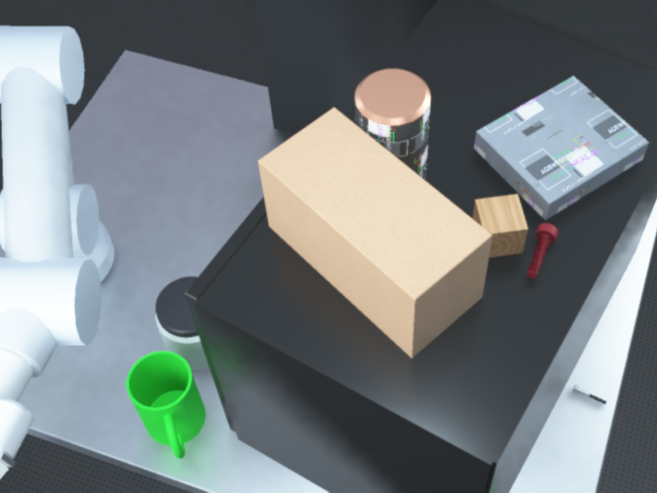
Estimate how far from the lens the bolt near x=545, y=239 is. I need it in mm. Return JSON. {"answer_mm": 866}
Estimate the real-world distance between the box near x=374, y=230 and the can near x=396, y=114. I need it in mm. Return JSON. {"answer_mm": 108}
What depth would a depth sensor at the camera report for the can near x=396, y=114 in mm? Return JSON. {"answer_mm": 815}
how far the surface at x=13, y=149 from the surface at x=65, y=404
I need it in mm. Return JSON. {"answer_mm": 317}
